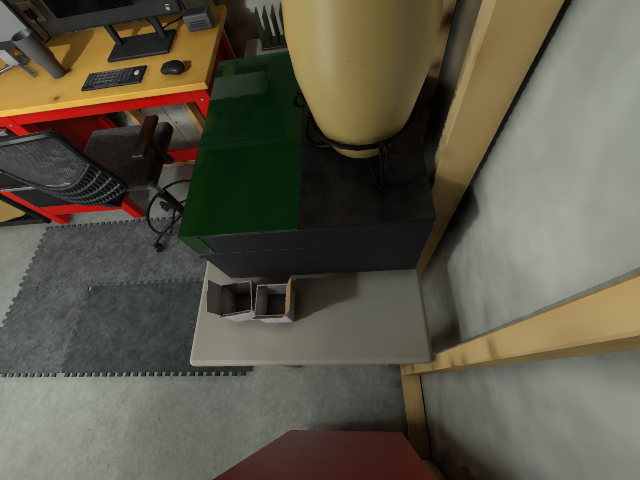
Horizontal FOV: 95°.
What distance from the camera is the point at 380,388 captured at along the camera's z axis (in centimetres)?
153.8

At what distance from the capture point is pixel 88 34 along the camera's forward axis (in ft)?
4.838

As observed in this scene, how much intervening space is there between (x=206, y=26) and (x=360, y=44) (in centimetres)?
131.3

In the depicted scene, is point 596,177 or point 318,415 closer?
point 596,177

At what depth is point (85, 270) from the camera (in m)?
2.122

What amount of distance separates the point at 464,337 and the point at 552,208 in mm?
526

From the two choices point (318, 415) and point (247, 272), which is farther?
point (318, 415)

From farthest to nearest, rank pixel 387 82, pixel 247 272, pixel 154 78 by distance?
pixel 154 78 → pixel 247 272 → pixel 387 82

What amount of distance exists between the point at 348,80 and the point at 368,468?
91.4cm

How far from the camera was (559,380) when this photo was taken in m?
0.436

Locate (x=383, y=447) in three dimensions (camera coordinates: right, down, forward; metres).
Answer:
(0.223, 0.728, 1.020)

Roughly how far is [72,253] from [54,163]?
150.2 centimetres

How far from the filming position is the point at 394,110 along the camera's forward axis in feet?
1.573

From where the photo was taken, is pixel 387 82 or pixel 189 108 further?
pixel 189 108

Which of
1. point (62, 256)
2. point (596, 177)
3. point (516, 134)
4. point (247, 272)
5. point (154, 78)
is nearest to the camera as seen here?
point (596, 177)

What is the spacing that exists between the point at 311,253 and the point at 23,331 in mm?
2406

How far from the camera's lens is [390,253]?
764 mm

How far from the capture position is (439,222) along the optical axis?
0.862m

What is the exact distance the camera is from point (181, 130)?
2.251 metres

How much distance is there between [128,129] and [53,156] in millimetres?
610

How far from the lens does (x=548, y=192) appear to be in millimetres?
433

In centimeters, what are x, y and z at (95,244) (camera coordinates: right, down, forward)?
(-170.9, 3.4, 221.4)

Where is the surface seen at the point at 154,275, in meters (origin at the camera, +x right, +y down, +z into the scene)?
(-1.150, 0.247, 2.022)
